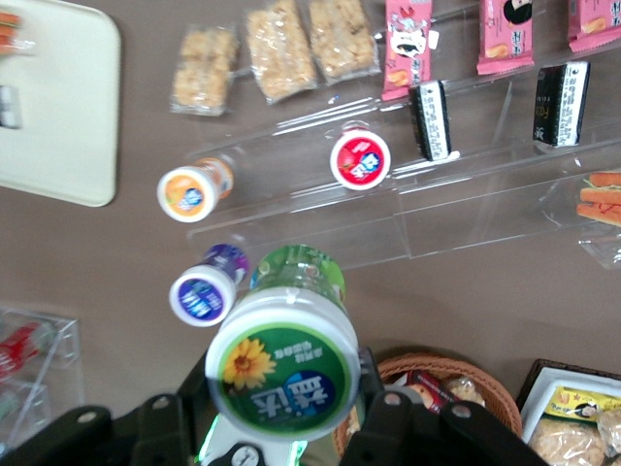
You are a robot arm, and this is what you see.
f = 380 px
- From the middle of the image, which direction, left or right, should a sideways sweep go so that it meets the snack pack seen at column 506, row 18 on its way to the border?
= right
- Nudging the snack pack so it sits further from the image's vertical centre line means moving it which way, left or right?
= right
